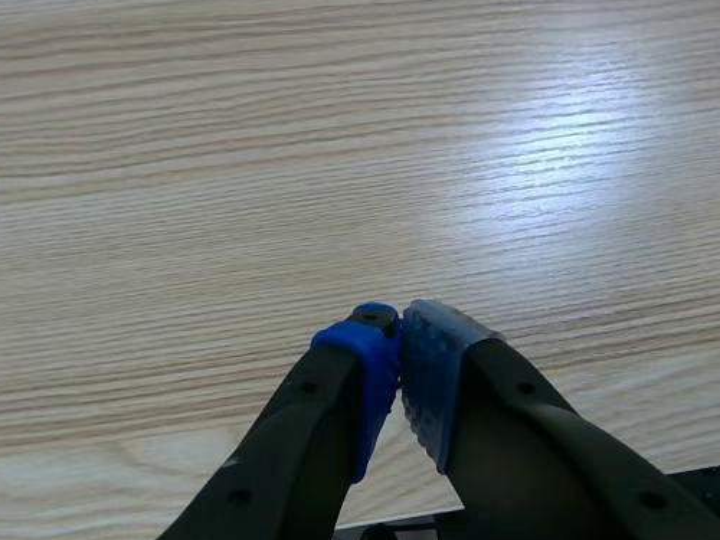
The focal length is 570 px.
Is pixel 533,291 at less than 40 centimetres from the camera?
Yes.

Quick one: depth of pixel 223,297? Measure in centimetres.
18.7 centimetres.

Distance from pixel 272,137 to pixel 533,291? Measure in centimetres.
10.6 centimetres.

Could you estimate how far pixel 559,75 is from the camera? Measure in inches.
8.4 inches.

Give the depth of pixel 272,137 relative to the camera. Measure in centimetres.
20.7 centimetres.

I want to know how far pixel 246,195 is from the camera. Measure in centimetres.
19.9 centimetres.

